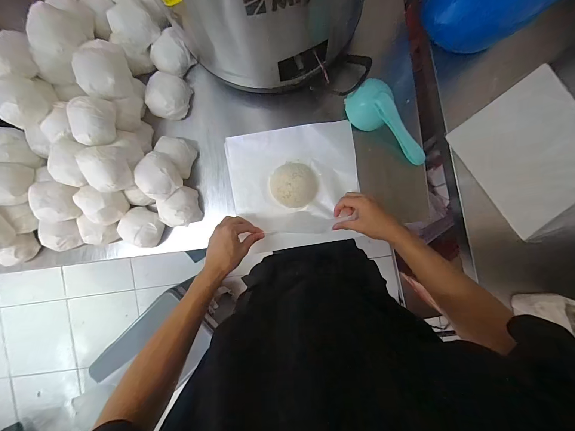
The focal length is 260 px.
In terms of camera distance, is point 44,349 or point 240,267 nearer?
point 240,267

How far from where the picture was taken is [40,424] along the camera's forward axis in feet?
4.953

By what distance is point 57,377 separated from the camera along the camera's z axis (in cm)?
151.5

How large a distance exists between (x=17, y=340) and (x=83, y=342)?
1.259 feet

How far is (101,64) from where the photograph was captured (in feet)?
1.503

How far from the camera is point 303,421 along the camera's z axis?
1.255 ft

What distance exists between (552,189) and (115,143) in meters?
0.931

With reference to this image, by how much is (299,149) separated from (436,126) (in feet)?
1.025

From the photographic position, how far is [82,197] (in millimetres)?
503

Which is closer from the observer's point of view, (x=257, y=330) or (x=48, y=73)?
(x=257, y=330)

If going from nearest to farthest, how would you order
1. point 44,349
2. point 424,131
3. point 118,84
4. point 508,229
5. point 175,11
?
point 175,11 < point 118,84 < point 508,229 < point 424,131 < point 44,349

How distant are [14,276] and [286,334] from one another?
75.62 inches

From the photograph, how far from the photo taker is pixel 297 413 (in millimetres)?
390

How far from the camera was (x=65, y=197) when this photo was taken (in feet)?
1.709

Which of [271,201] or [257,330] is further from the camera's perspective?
[271,201]

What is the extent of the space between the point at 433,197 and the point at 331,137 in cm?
29.0

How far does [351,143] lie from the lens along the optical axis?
1.762ft

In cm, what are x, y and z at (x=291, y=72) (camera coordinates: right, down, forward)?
(0.8, -27.2, 49.5)

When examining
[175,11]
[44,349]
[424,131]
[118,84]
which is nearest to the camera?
[175,11]

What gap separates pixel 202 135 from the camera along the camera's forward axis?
58.6 cm

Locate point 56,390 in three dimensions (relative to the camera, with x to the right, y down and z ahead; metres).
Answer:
(-1.343, 1.017, 1.516)

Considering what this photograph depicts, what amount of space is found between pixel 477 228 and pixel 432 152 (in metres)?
0.191

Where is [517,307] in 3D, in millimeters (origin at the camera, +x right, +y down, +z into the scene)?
(474, 190, 537)
